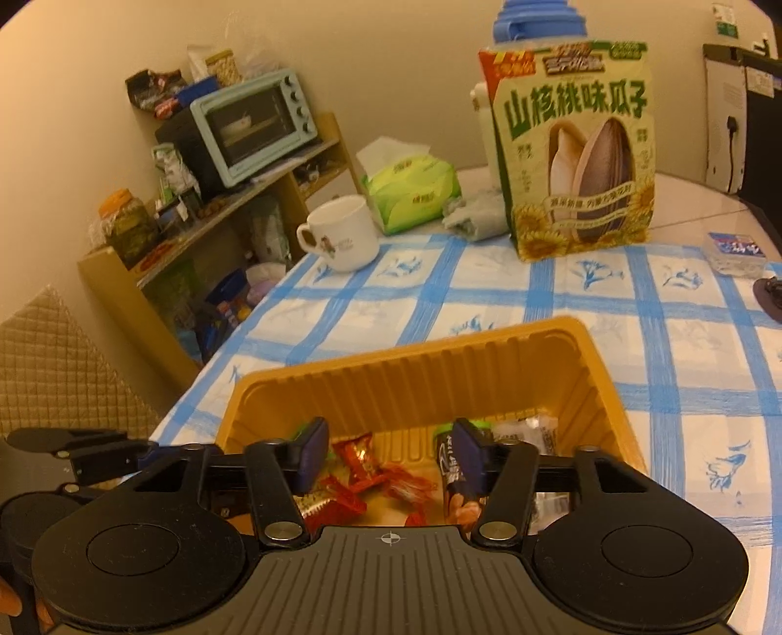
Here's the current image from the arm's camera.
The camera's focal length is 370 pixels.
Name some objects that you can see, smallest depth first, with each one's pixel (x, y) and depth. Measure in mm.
1. black snack canister: [463, 507], 200 mm
2. red candy wrapper: [331, 502], 226 mm
3. clear plastic packet: [539, 430], 228 mm
4. red candy wrapper: [400, 484], 237 mm
5. orange plastic basket: [554, 367], 239 mm
6. red candy wrapper: [358, 453], 261 mm
7. sunflower seed bag: [574, 123], 285 mm
8. gray cloth: [482, 216], 439 mm
9. white mug: [342, 231], 448 mm
10. green tissue pack: [406, 187], 508 mm
11. jar with orange lid: [127, 226], 775 mm
12. jar with orange lid: [222, 64], 804 mm
13. wooden shelf: [325, 179], 1153 mm

